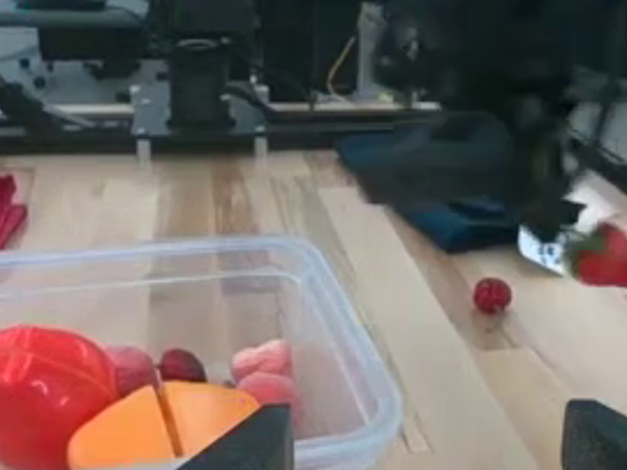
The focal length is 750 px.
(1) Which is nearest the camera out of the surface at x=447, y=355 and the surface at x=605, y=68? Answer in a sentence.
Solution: The surface at x=605, y=68 is closest.
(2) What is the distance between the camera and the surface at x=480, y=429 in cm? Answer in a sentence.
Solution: It's roughly 34.8 cm from the lens.
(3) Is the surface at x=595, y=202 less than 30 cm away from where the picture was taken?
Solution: no
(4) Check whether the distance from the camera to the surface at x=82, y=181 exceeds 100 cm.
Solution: no
